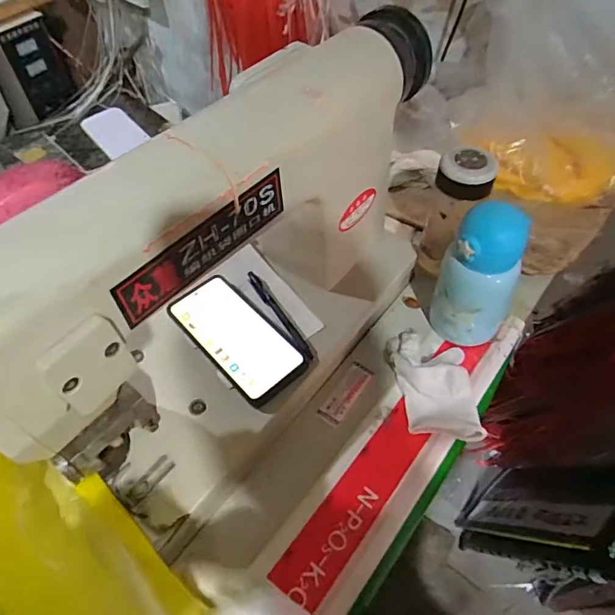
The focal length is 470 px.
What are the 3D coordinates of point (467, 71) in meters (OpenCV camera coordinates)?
(0.288, -0.423, 0.851)

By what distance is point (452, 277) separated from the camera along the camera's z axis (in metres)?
0.515

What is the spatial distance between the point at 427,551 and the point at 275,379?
83.2 cm

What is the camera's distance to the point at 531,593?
3.413 ft

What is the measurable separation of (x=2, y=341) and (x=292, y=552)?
0.316 metres

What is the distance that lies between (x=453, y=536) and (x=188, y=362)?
90.7 cm

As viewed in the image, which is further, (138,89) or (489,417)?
(138,89)

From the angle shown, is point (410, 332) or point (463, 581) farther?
point (463, 581)

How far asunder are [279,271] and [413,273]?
194mm

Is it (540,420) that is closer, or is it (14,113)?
(540,420)

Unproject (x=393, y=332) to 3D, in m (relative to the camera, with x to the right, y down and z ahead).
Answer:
(0.109, 0.032, 0.601)

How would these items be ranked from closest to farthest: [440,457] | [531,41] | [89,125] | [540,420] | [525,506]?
[440,457] → [531,41] → [525,506] → [540,420] → [89,125]

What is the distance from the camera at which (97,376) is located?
0.323 metres

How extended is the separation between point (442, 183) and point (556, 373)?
2.499 ft

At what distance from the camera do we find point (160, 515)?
426 millimetres

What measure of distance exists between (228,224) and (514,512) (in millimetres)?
962

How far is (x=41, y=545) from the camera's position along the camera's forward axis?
0.411m

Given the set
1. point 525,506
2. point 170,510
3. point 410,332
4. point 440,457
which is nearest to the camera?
point 170,510

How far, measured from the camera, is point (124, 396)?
41.2 centimetres

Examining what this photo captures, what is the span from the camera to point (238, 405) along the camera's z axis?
1.593 feet

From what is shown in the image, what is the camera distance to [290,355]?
50.6 cm

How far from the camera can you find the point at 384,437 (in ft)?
1.687

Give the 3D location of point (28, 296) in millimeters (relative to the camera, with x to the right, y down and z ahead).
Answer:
(-159, -6, 271)
